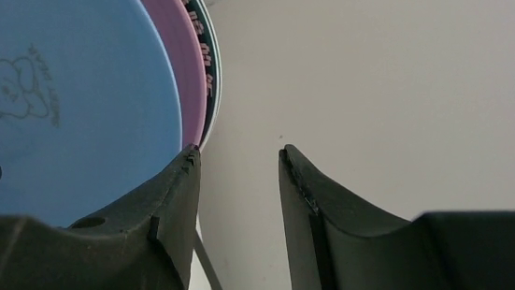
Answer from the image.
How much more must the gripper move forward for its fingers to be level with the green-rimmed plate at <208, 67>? The green-rimmed plate at <208, 67>: 6.8 centimeters.
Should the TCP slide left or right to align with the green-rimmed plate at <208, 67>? Left, as far as I can tell.
